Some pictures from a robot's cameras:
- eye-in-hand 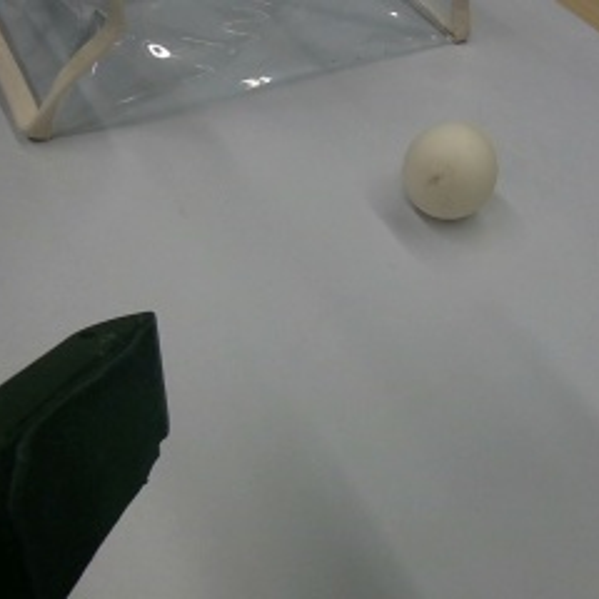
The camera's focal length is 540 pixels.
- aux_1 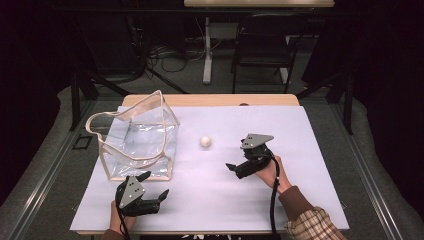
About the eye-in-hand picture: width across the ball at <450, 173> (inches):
1.5
